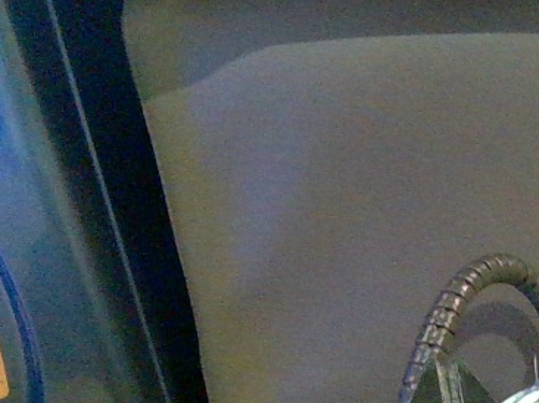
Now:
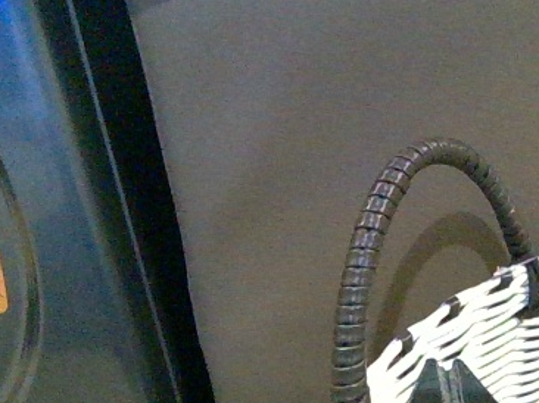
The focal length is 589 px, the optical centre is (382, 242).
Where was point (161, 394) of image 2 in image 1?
out of view
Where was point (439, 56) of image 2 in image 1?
[479, 147]
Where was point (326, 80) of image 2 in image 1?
[354, 169]
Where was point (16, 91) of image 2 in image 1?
[15, 185]
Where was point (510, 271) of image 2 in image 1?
out of view
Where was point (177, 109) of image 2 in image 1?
[190, 196]
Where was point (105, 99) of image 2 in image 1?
[111, 184]
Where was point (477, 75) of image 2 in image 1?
[520, 166]
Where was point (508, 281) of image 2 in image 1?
out of view
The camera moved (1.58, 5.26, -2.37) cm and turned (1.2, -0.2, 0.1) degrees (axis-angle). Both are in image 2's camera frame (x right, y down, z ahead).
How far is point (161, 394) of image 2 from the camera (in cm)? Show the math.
Match in image 1: out of view, so can't triangulate
Estimated depth ≈ 39.5 cm
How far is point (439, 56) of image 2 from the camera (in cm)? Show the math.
Match in image 1: (479, 147)
Lens distortion: small
Without the rotation = (479, 147) rotated by (-1.2, 0.2, -0.1) degrees = (481, 159)
Parallax in y = 159 − 56 = 103 px
Pixels from centre = 159 − 242 = -83 px
Depth = (focal length × move down − pixels from centre × move ahead) ÷ parallax = (589 × 5.26 − (-83) × (-2.37)) ÷ 103 = (3098.14 − 196.71) ÷ 103 = 2901.43 ÷ 103 = 28.2 cm
